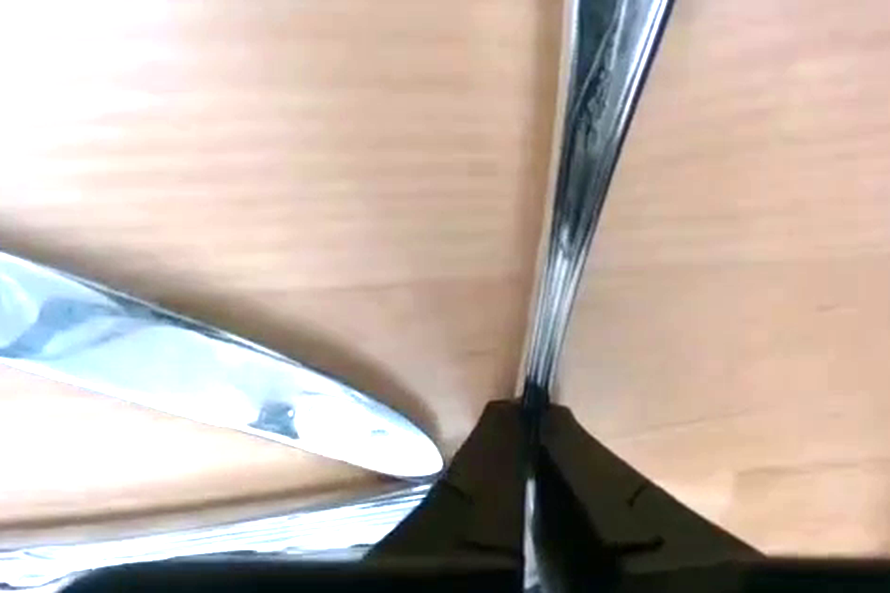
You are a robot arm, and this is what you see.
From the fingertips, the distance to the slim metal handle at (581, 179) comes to 4.6 cm.
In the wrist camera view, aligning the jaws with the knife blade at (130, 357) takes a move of 6.3 cm left and 1.9 cm up.
